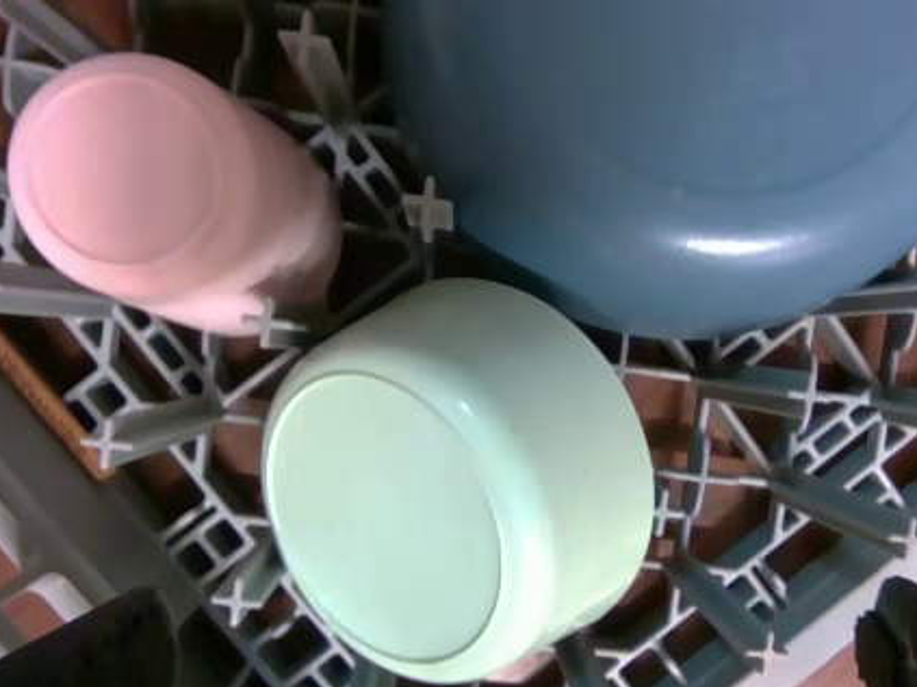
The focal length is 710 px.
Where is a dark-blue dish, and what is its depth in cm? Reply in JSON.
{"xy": [731, 131], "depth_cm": 18.5}
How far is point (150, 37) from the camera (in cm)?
25.0
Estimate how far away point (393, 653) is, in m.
0.195
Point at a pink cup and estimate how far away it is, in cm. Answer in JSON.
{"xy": [168, 193], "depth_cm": 16.2}
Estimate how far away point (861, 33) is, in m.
0.182
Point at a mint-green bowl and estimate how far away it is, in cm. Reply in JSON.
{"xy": [460, 482], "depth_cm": 16.9}
